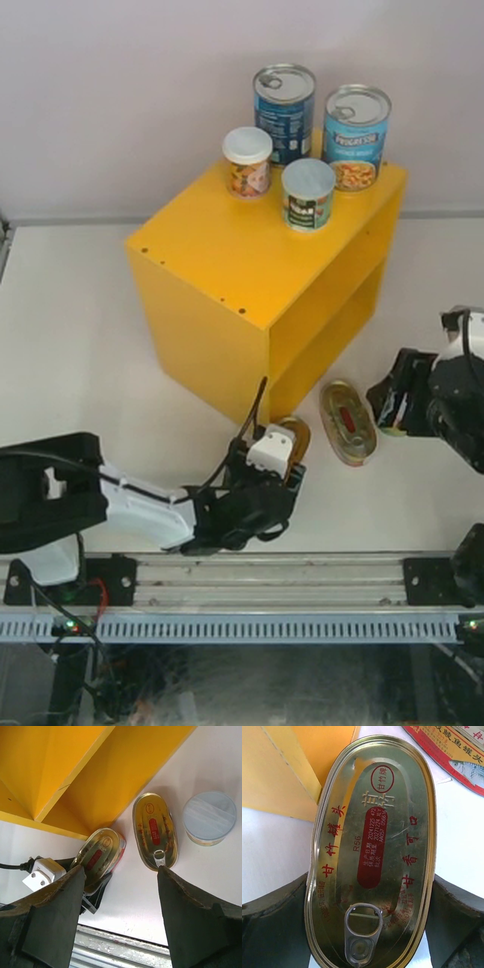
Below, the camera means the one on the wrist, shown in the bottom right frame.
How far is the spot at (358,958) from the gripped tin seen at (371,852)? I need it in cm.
That's roughly 5.6 centimeters.
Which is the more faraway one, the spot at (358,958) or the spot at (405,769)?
The spot at (405,769) is farther.
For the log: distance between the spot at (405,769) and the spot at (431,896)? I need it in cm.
approx 8.0 centimeters
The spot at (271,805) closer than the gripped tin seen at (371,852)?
No.
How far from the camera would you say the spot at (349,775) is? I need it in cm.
Depth: 12.7 centimeters.
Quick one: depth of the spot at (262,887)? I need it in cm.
Approximately 15.8 centimeters.
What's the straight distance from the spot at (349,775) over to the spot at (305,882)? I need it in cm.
Approximately 7.2 centimeters.
